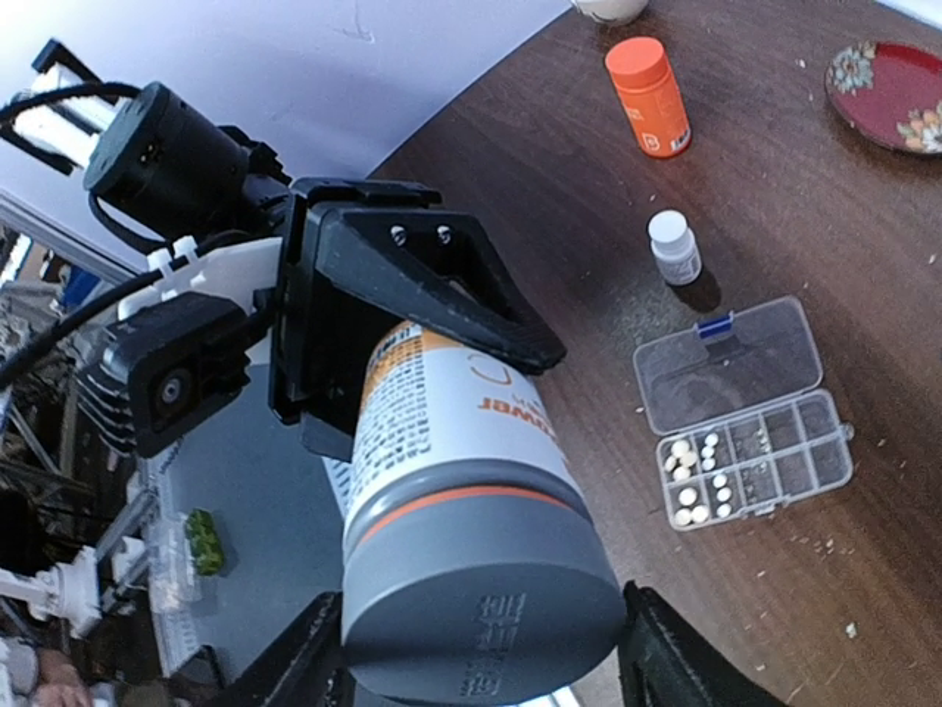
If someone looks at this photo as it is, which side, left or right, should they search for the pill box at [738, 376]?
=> right
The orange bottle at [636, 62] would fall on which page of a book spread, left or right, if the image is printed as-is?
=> right
